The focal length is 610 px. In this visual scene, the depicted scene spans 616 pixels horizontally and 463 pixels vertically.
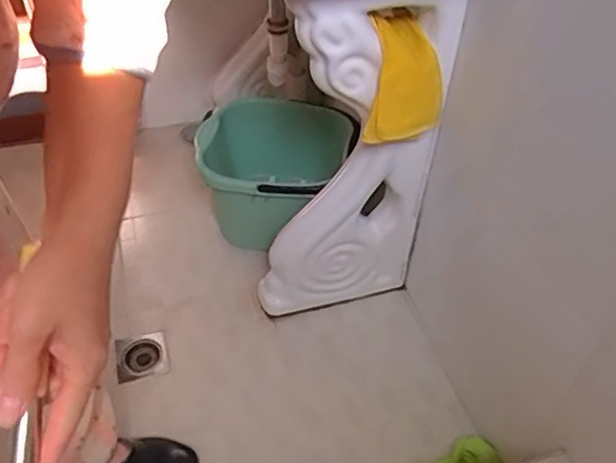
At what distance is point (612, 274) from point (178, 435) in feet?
2.595

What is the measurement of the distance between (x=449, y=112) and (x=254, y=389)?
64.8 centimetres

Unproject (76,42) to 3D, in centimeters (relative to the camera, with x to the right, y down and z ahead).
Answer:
(-14.5, -11.9, 37.9)

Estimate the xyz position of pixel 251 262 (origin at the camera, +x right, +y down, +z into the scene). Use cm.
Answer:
(-13.4, 7.3, 145.1)

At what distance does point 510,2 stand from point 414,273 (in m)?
0.584

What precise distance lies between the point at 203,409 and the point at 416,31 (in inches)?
31.07

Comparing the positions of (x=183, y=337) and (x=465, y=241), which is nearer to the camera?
(x=465, y=241)

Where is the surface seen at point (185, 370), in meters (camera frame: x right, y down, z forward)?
(-0.250, 0.282, 1.234)

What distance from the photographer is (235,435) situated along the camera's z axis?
1142 millimetres

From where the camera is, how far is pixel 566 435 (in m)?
0.884

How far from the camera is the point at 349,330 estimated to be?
4.258 feet

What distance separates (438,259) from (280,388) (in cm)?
40.7

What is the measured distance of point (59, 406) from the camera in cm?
36.6

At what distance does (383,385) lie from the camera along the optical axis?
1216 millimetres

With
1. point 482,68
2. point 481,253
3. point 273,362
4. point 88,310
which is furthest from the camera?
point 273,362

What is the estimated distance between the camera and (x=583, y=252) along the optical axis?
876 mm

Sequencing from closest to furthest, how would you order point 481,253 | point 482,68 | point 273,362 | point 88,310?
point 88,310 < point 482,68 < point 481,253 < point 273,362

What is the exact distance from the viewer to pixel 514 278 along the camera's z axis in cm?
101.6

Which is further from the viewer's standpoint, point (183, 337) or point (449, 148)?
point (183, 337)

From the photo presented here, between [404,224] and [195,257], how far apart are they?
0.488 meters

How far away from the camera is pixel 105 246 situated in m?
0.358

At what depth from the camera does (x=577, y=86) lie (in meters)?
0.826
